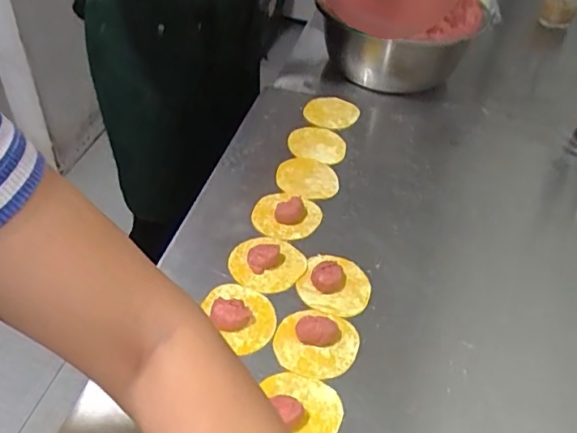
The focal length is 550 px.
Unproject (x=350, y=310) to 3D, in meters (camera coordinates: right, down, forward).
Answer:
(0.068, 0.104, 0.600)

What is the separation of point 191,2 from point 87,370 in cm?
77.4

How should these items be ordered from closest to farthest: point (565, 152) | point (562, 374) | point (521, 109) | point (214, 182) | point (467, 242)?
point (562, 374), point (467, 242), point (214, 182), point (565, 152), point (521, 109)

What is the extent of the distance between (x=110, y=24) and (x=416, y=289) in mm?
703

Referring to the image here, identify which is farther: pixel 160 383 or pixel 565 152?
pixel 565 152

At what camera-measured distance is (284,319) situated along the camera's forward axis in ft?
1.916

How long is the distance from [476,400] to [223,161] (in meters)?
0.457

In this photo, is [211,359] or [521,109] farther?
[521,109]

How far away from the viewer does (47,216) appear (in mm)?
245

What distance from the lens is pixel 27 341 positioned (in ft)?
1.846

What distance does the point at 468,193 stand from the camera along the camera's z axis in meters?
0.740

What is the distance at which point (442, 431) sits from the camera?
0.533m

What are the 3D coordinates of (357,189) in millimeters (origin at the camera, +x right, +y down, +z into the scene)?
(96, -38, 757)

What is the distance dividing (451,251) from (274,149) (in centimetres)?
30.0

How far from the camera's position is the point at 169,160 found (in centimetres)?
104.8

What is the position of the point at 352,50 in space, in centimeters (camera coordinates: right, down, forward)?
(11.0, -28.2, 93.0)

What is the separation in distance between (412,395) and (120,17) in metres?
0.776

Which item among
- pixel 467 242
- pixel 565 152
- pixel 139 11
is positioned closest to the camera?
pixel 467 242

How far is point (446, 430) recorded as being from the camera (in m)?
0.533

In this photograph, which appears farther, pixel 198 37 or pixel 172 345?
pixel 198 37

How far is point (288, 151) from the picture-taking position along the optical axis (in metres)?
0.815

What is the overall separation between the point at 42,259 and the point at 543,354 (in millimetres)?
547

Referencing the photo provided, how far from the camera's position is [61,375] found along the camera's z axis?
561mm
